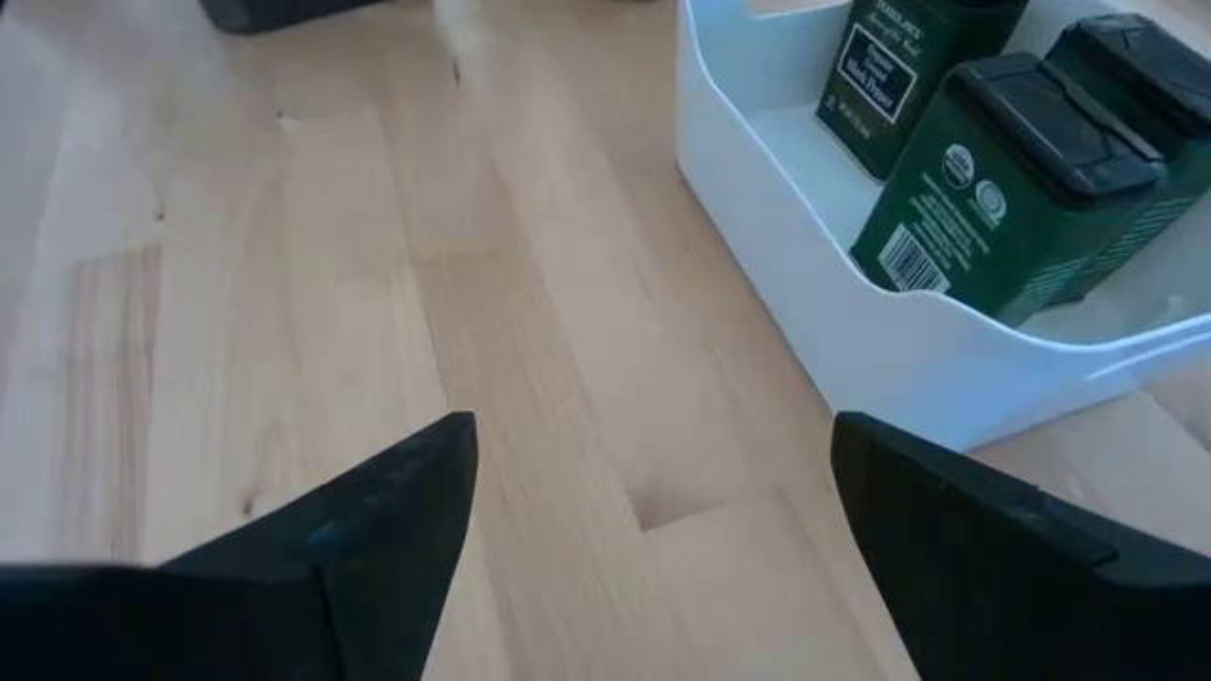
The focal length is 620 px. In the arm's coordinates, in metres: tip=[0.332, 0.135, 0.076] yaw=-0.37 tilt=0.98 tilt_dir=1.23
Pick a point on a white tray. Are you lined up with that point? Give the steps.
White tray: at (911, 360)
Going straight down, the gripper lands at: (651, 574)
Gap right in the picture: about 0.068 m
Gap up in the picture: about 0.041 m
Picture right, in the arm's axes = (cos(yaw), sin(yaw)) = (cos(-0.37), sin(-0.37)) = (0.932, -0.362)
Picture up, in the arm's axes = (-sin(yaw), cos(yaw)) = (0.362, 0.932)
Move = gap right * picture right + gap up * picture up = 0.068 * (0.932, -0.362) + 0.041 * (0.362, 0.932) = (0.078, 0.014) m
Goal = tip + move = (0.332, 0.135) + (0.078, 0.014) = (0.410, 0.149) m
Length of the move = sqrt(0.078^2 + 0.014^2) = 0.079 m
Lined up (within 0.02 m)? 0.079 >= 0.02, so no
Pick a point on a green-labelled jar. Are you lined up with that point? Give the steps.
Green-labelled jar: at (1028, 176)
Going straight down, the gripper lands at: (651, 574)
Gap right in the picture: about 0.101 m
Gap up in the picture: about 0.081 m
Picture right, in the arm's axes = (cos(yaw), sin(yaw)) = (cos(-0.37), sin(-0.37)) = (0.932, -0.362)
Picture up, in the arm's axes = (-sin(yaw), cos(yaw)) = (0.362, 0.932)
Move = gap right * picture right + gap up * picture up = 0.101 * (0.932, -0.362) + 0.081 * (0.362, 0.932) = (0.123, 0.039) m
Goal = tip + move = (0.332, 0.135) + (0.123, 0.039) = (0.455, 0.174) m
Length of the move = sqrt(0.123^2 + 0.039^2) = 0.129 m
Lined up (within 0.02 m)? 0.129 >= 0.02, so no
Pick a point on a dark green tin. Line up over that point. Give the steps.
Dark green tin: at (1121, 55)
Going straight down, the gripper lands at: (651, 574)
Gap right in the picture: about 0.143 m
Gap up in the picture: about 0.128 m
Picture right, in the arm's axes = (cos(yaw), sin(yaw)) = (cos(-0.37), sin(-0.37)) = (0.932, -0.362)
Picture up, in the arm's axes = (-sin(yaw), cos(yaw)) = (0.362, 0.932)
Move = gap right * picture right + gap up * picture up = 0.143 * (0.932, -0.362) + 0.128 * (0.362, 0.932) = (0.180, 0.068) m
Goal = tip + move = (0.332, 0.135) + (0.180, 0.068) = (0.512, 0.203) m
Length of the move = sqrt(0.180^2 + 0.068^2) = 0.192 m
Lined up before the move (within 0.02 m)? 0.192 >= 0.02, so no
